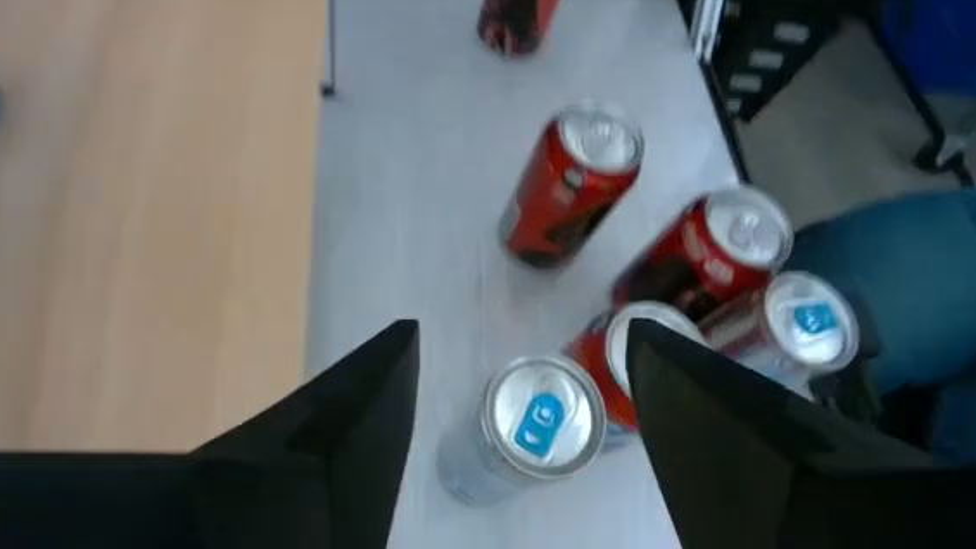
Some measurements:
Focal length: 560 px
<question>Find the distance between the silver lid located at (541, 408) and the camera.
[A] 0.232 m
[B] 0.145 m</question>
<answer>[A] 0.232 m</answer>
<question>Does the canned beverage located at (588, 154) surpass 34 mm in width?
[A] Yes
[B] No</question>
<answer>[A] Yes</answer>
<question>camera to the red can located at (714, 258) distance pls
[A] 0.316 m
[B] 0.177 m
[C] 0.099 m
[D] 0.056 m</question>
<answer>[A] 0.316 m</answer>
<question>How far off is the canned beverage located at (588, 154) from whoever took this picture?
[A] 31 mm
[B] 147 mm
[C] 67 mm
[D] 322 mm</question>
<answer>[D] 322 mm</answer>
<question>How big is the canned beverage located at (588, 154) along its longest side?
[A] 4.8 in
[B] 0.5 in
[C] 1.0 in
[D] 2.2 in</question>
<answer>[A] 4.8 in</answer>
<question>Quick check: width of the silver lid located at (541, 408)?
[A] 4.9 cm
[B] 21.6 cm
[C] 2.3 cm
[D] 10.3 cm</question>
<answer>[A] 4.9 cm</answer>
